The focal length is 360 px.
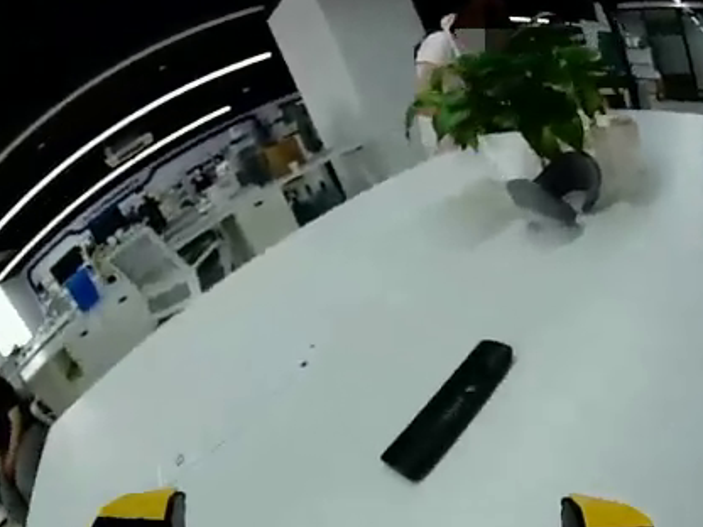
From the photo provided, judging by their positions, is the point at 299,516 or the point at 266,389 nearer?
the point at 299,516

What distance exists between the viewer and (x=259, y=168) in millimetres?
3111

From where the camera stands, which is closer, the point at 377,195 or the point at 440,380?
the point at 440,380

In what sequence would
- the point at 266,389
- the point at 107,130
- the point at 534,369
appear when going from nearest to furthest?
the point at 534,369 → the point at 266,389 → the point at 107,130

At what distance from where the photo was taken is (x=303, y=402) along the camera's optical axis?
1.202 feet

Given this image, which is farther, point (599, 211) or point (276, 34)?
point (276, 34)

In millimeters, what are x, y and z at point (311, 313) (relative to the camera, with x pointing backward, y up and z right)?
(-542, -76, -61)

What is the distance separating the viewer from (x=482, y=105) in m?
0.536

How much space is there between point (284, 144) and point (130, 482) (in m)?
2.969

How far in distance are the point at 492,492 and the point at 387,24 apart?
3.469m

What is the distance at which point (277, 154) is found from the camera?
2.971m

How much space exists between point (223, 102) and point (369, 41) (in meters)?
2.847

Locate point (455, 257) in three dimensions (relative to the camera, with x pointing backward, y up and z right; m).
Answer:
(-0.509, 0.011, 0.151)

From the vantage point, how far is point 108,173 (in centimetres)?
433.5

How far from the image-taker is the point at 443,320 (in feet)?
1.283

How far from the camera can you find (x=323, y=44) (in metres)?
2.785

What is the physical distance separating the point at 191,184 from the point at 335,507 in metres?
5.286

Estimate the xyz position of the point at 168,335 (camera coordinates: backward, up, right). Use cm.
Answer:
(-76.9, -15.7, -44.5)

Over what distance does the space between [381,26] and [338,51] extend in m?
0.489

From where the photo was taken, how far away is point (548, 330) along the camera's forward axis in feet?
1.004

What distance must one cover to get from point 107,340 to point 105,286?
0.858 metres

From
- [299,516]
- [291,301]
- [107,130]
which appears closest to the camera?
[299,516]

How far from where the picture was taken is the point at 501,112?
0.515 m
